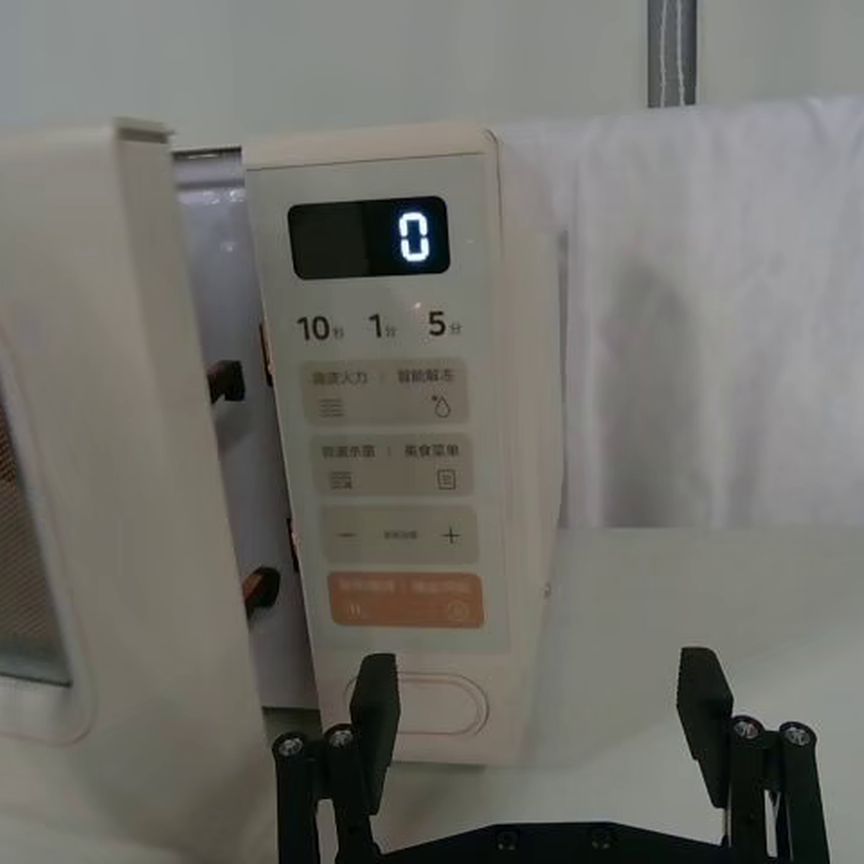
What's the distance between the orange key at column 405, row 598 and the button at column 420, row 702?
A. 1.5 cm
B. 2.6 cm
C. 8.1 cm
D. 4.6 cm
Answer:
D. 4.6 cm
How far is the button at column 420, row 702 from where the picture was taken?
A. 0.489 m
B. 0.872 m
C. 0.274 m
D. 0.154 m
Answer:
C. 0.274 m
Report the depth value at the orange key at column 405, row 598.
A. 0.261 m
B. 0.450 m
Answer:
A. 0.261 m
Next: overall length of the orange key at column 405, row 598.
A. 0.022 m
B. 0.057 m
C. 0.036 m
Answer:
B. 0.057 m
